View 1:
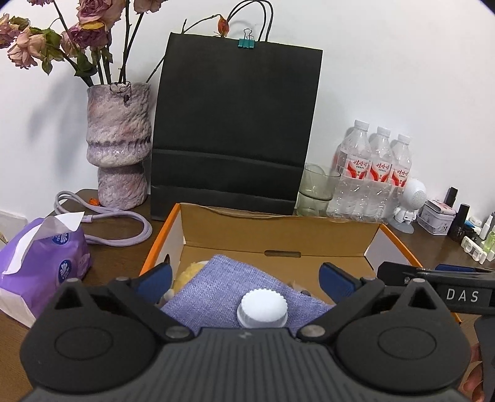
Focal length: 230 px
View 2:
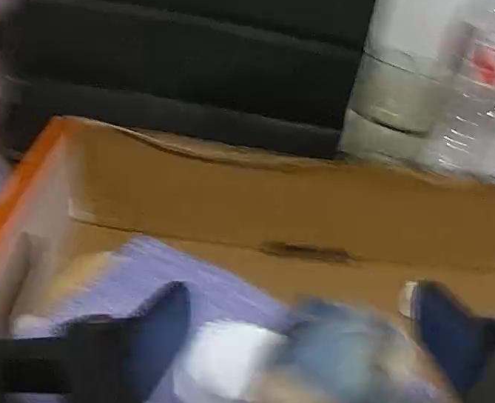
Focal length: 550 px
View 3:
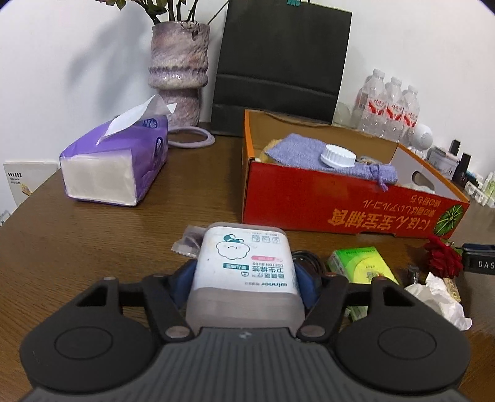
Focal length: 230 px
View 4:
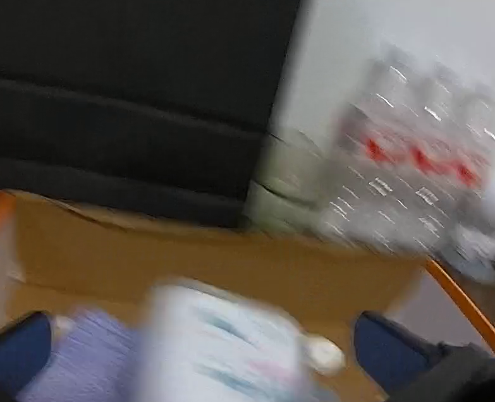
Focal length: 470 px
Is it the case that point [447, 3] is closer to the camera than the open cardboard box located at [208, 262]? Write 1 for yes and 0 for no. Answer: 0
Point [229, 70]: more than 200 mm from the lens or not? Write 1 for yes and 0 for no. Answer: 1
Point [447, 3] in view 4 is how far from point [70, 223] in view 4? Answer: ~464 mm
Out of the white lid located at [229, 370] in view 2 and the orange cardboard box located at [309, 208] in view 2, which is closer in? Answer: the white lid
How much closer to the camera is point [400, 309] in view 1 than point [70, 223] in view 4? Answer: 238 mm
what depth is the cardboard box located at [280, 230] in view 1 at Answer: ~340 mm
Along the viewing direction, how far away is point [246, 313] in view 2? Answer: ~217 mm
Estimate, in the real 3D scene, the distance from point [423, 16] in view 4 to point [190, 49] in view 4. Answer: ~294 mm
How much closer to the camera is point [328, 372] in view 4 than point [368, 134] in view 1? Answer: 142 mm
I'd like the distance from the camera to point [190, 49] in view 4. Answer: ~348 mm
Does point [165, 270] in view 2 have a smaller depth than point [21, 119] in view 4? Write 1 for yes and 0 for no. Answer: 1
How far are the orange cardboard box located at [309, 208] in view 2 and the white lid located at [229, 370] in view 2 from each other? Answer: ~189 mm
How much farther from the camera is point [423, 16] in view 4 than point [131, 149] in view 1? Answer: 117 mm
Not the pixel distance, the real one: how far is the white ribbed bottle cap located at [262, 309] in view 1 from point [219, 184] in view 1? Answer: ~259 mm
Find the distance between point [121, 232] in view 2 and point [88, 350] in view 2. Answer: ~265 mm
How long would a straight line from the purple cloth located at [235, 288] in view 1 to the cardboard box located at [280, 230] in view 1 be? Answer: ~159 mm
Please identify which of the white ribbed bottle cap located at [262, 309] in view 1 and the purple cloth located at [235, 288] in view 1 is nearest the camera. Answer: the white ribbed bottle cap
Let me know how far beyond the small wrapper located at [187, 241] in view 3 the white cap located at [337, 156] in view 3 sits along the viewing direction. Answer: ~40 mm
